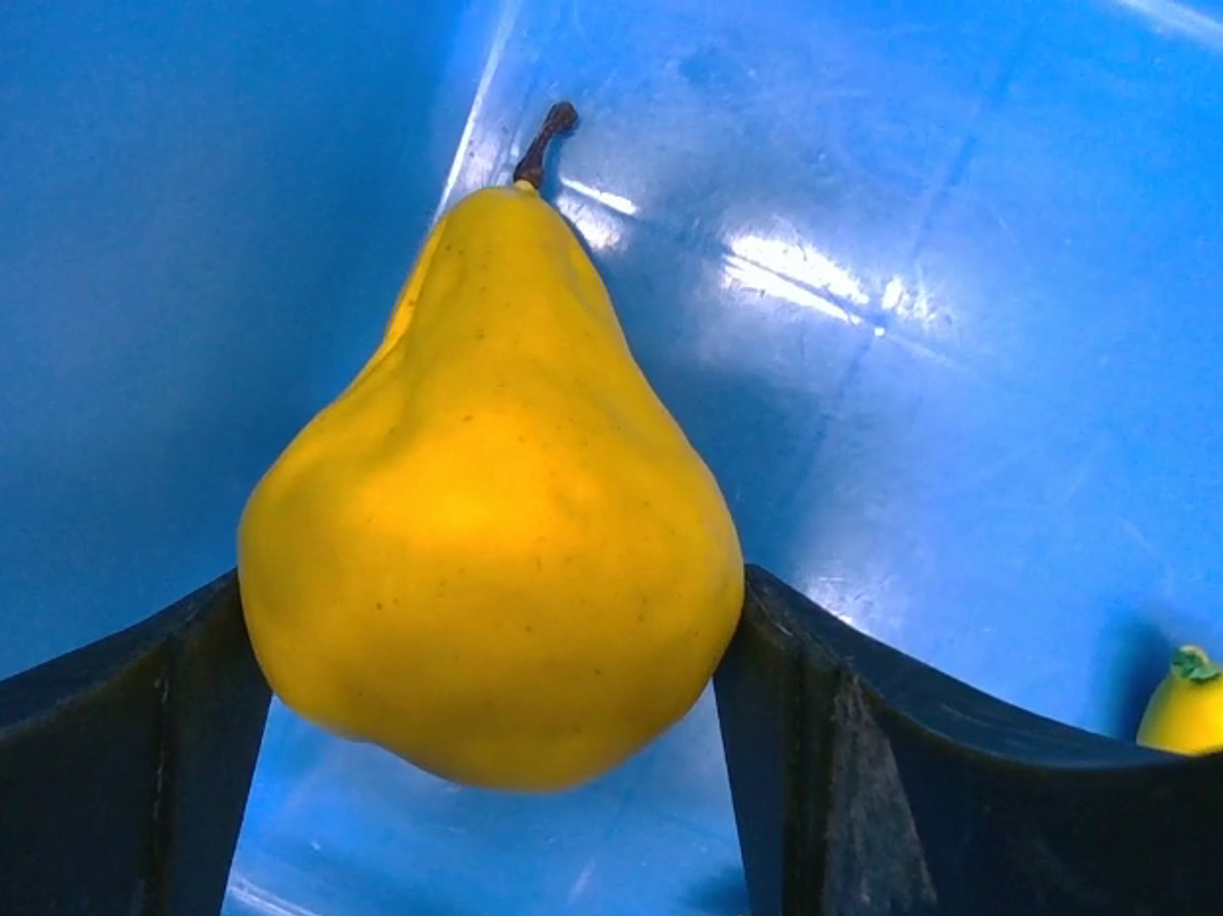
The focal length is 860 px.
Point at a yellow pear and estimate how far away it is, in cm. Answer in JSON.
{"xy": [490, 549], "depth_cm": 10.0}
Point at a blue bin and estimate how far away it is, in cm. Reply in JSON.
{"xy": [982, 227], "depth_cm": 14.7}
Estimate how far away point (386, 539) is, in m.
0.102
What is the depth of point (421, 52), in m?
0.139
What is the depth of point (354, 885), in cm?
19.6
